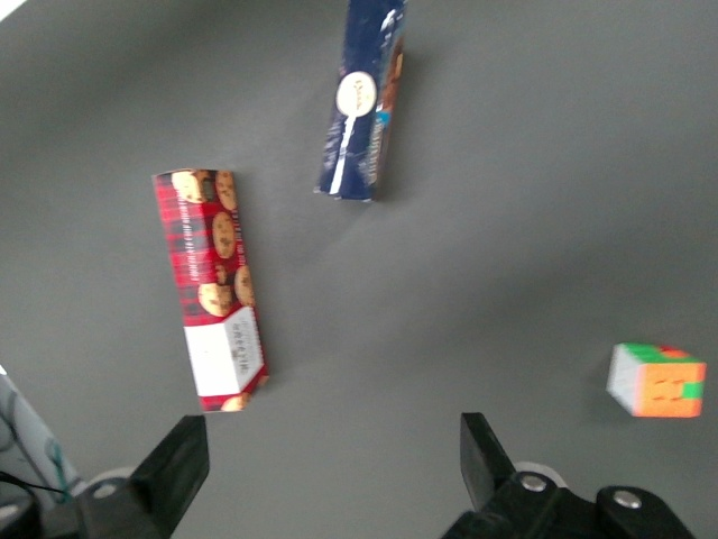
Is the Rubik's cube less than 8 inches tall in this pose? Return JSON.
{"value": true}
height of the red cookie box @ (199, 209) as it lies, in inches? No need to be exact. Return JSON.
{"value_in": 3}
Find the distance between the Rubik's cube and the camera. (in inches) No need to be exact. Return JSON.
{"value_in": 15}
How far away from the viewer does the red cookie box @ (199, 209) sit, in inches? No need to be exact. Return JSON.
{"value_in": 16}
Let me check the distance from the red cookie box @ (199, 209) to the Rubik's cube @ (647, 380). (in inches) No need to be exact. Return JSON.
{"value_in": 17}
